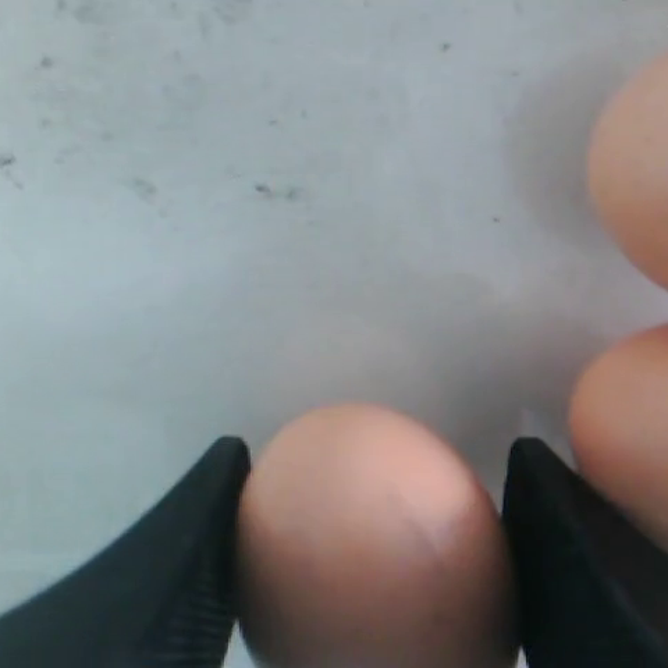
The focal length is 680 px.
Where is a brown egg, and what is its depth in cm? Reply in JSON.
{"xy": [376, 557], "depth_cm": 8.8}
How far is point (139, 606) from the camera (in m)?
0.071
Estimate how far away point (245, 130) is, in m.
0.112
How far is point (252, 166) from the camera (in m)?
0.114
